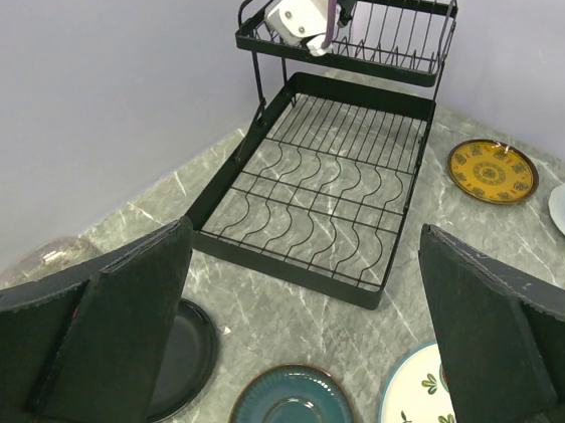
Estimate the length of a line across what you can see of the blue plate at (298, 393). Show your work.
Actual size ≈ 11.6 cm
Opposite edges: (241, 393), (343, 393)
Size in pixels = 343 - 241 = 102 px
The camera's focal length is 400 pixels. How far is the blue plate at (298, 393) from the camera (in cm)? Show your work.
Depth = focal length × actual size / size in pixels = 400 × 11.6 / 102 = 45.5 cm
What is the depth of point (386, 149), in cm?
72.2
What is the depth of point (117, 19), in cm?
50.0
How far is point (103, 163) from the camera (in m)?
0.58
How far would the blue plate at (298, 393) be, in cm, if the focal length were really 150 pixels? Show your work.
Depth = focal length × actual size / size in pixels = 150 × 11.6 / 102 = 17.1 cm
